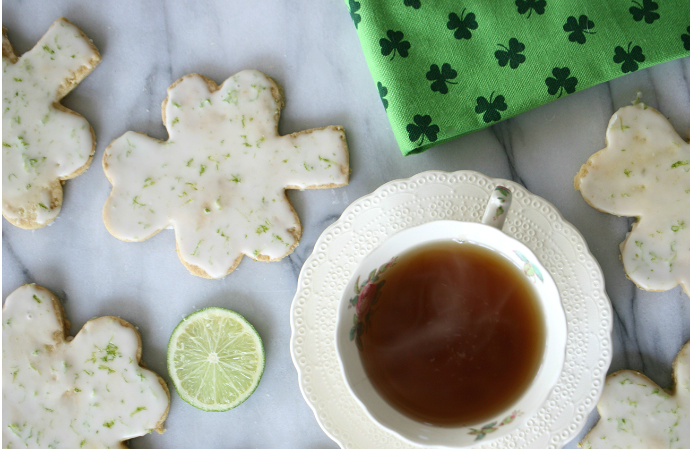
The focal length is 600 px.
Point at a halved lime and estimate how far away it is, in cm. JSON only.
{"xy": [214, 358], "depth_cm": 27.8}
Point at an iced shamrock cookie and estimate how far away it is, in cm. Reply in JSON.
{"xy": [218, 174], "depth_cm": 28.3}
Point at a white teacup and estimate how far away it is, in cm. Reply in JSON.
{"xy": [542, 297], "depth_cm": 23.9}
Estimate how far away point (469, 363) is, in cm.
24.5
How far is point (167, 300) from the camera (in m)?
0.290
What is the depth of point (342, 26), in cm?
29.1
